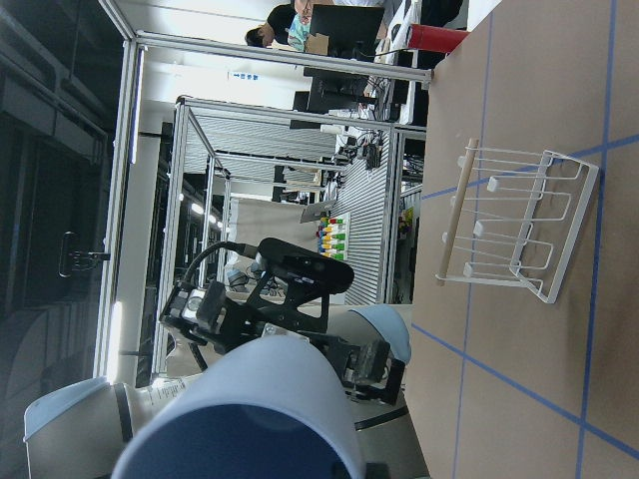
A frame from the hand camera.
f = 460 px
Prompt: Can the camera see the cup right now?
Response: yes

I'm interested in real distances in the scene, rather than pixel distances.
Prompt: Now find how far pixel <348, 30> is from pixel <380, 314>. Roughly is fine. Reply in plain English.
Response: The vector from pixel <380, 314> to pixel <348, 30> has a length of 75 inches.

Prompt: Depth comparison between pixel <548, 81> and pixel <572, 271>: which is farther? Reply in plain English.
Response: Given pixel <548, 81> and pixel <572, 271>, the farther one from the lens is pixel <548, 81>.

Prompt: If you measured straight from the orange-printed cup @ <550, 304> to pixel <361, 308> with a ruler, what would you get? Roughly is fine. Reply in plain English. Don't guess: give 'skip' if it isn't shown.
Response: skip

